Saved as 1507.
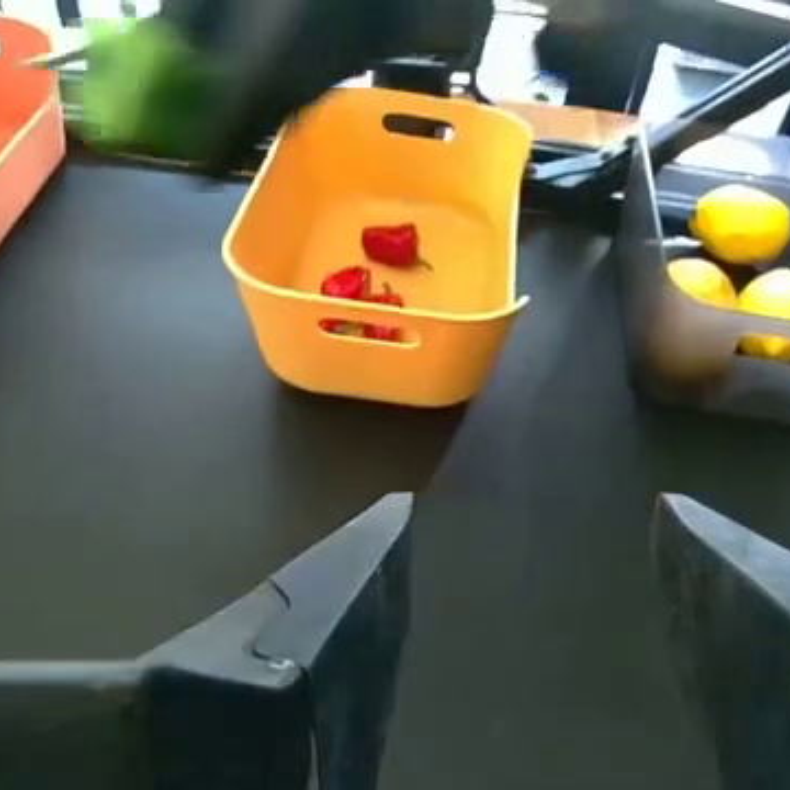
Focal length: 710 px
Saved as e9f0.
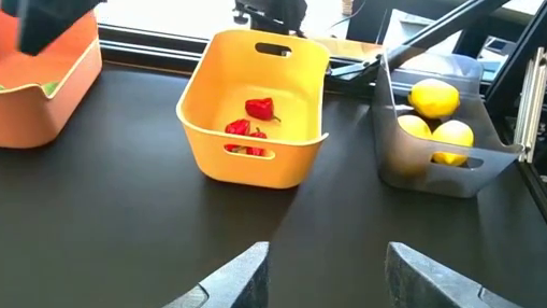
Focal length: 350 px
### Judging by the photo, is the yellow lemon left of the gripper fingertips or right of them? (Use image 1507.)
right

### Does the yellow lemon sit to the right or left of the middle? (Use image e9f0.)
right

